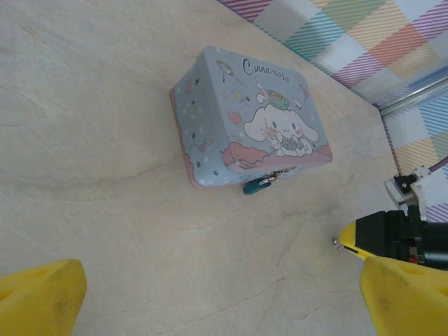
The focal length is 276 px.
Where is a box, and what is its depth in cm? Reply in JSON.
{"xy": [245, 112], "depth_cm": 26.6}
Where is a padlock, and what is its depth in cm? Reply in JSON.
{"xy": [256, 183], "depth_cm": 32.4}
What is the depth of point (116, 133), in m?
0.260
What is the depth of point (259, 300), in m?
0.295
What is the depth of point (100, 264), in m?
0.214
